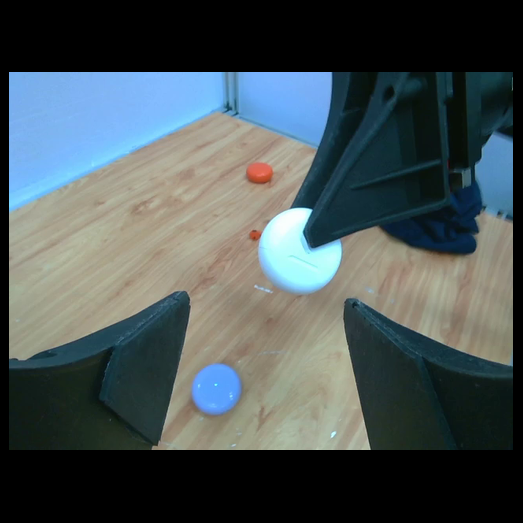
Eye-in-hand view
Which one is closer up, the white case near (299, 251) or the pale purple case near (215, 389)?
The white case.

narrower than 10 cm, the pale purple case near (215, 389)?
Yes.

